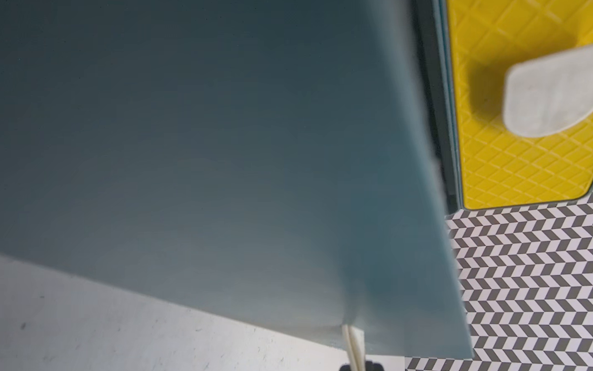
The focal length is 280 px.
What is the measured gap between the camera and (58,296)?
0.412 feet

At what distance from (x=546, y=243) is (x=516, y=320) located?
0.182 m

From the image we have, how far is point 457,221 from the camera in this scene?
27.84 inches

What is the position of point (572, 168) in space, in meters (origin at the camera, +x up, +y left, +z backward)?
(0.008, -0.142, -0.126)

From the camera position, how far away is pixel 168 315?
16.5cm

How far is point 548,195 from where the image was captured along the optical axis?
142mm

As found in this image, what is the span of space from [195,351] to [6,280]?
97 millimetres

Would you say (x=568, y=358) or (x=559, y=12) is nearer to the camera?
(x=559, y=12)

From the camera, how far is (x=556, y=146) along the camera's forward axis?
0.119 m

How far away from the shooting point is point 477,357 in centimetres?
57.5

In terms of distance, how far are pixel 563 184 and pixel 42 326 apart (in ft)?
0.817

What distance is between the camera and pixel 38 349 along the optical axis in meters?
0.118

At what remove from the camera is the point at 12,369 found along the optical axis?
0.363 feet

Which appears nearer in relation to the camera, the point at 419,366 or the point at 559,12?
the point at 559,12

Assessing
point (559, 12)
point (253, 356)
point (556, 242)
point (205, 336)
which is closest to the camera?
point (559, 12)

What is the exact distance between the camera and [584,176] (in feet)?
0.419

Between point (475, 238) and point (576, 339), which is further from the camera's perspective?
point (475, 238)

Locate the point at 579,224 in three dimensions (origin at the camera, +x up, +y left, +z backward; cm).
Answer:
(-8.1, -64.4, -55.0)

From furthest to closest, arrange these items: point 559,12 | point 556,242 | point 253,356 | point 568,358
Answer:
point 556,242
point 568,358
point 253,356
point 559,12

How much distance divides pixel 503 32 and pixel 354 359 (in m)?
0.112

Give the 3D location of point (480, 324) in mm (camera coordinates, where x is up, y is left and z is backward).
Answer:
(-308, -437, -594)

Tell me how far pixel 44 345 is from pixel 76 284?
22 millimetres
